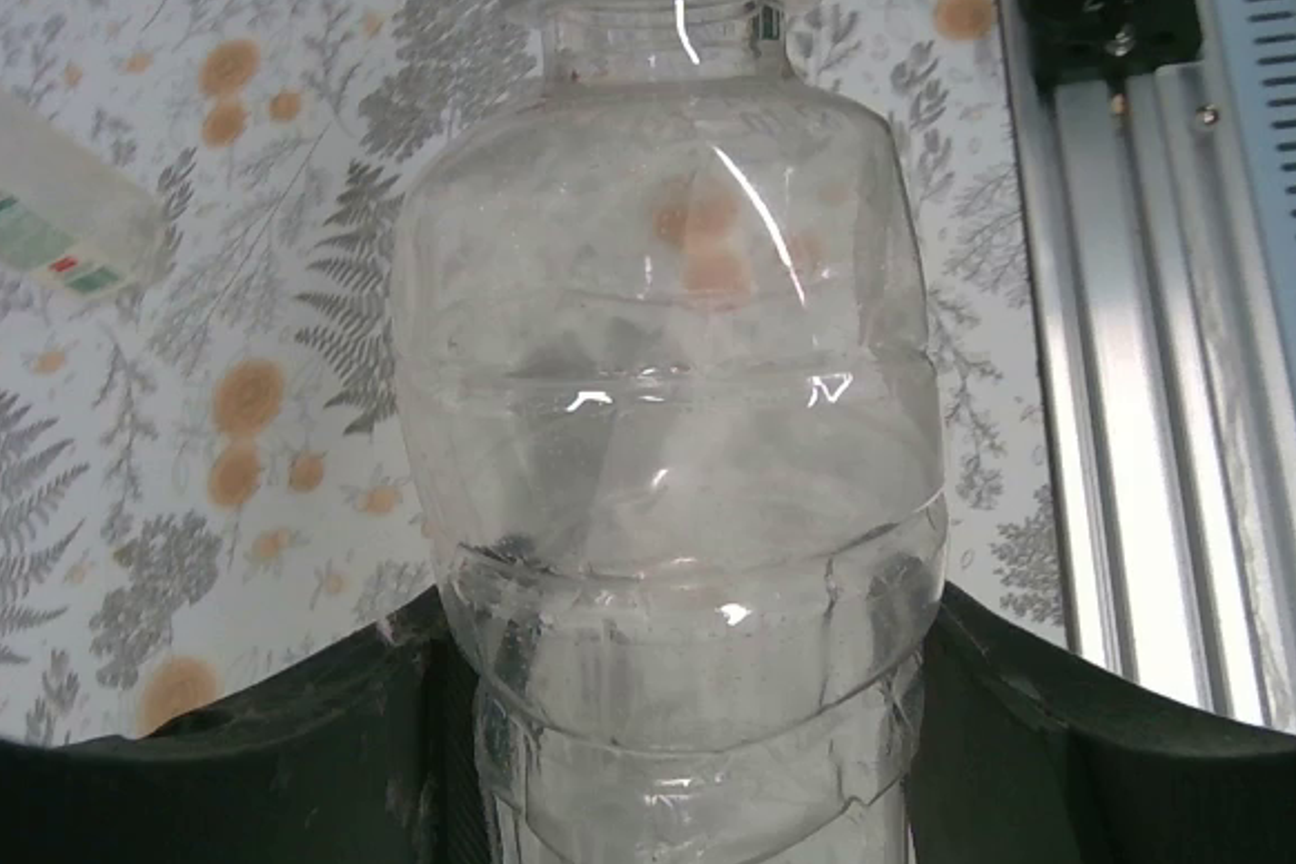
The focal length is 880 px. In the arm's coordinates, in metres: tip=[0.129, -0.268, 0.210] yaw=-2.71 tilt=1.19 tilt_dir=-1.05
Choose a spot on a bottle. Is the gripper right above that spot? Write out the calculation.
Bottle: at (684, 473)
Going straight down, the gripper lands at: (704, 561)
Gap right in the image ≈ 0.016 m, after correcting for the viewing angle (in raw pixels, the point is left of the landing spot)
Gap up in the image ≈ -0.006 m, after correcting for the viewing angle (in raw pixels, the point is above the landing spot)
Image right, in the arm's axes = (cos(yaw), sin(yaw)) = (cos(-2.71), sin(-2.71)) = (-0.908, -0.418)
Image up, in the arm's axes = (-sin(yaw), cos(yaw)) = (0.418, -0.908)
Move = gap right × image right + gap up × image up = 0.016 × (-0.908, -0.418) + (-0.006) × (0.418, -0.908) = (-0.017, -0.001) m
Target = tip + move = (0.129, -0.268) + (-0.017, -0.001) = (0.112, -0.269) m
Length of the move = √((-0.017)² + (-0.001)²) = 0.017 m
Lined up (within 0.02 m)? 0.017 < 0.02, so yes
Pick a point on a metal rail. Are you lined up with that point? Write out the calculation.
Metal rail: at (1199, 361)
Going straight down, the gripper lands at: (704, 561)
Gap right in the image ≈ 0.153 m
Gap up in the image ≈ 0.113 m
Image right, in the arm's axes = (cos(yaw), sin(yaw)) = (cos(-2.71), sin(-2.71)) = (-0.908, -0.418)
Image up, in the arm's axes = (-sin(yaw), cos(yaw)) = (0.418, -0.908)
Move = gap right × image right + gap up × image up = 0.153 × (-0.908, -0.418) + 0.113 × (0.418, -0.908) = (-0.092, -0.167) m
Target = tip + move = (0.129, -0.268) + (-0.092, -0.167) = (0.037, -0.435) m
Length of the move = √((-0.092)² + (-0.167)²) = 0.191 m
Lined up (within 0.02 m)? 0.191 ≥ 0.02, so no
